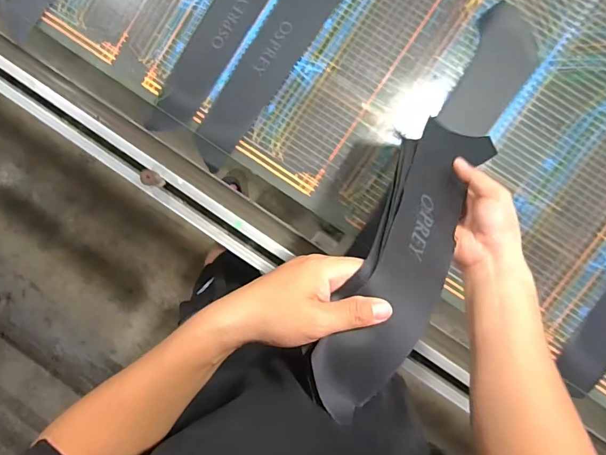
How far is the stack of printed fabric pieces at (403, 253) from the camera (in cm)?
41.7
